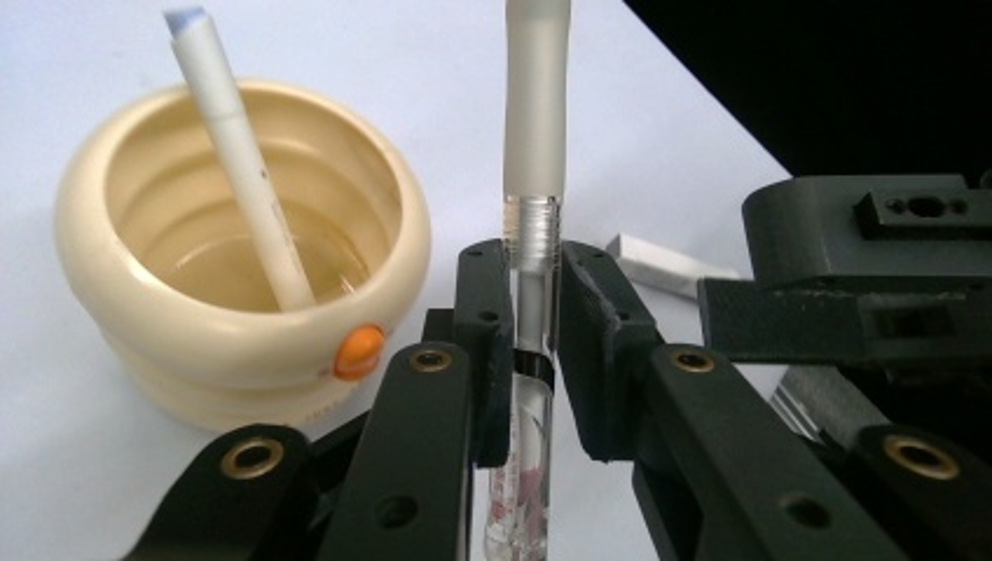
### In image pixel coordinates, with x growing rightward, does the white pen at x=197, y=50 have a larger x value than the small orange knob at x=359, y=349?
no

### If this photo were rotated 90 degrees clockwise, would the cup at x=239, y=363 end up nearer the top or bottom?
top

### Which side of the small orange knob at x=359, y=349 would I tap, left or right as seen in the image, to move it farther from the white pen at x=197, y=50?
left

